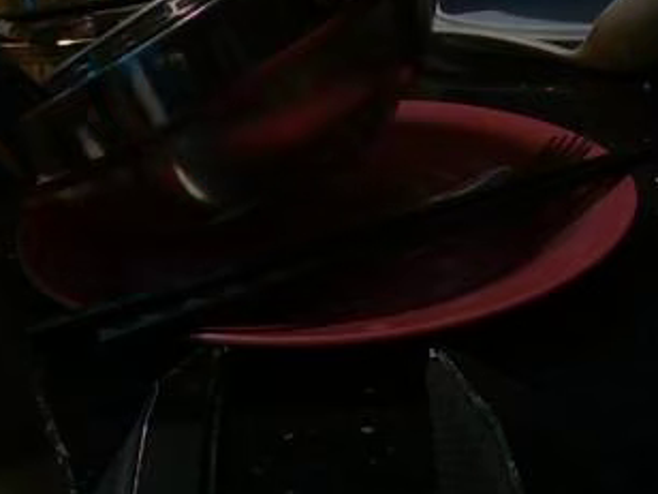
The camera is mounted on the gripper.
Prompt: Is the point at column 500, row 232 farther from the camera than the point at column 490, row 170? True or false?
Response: false

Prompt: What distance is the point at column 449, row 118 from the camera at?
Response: about 36.5 cm

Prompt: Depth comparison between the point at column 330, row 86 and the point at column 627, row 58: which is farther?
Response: the point at column 627, row 58

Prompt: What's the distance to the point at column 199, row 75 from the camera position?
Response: about 22.6 cm

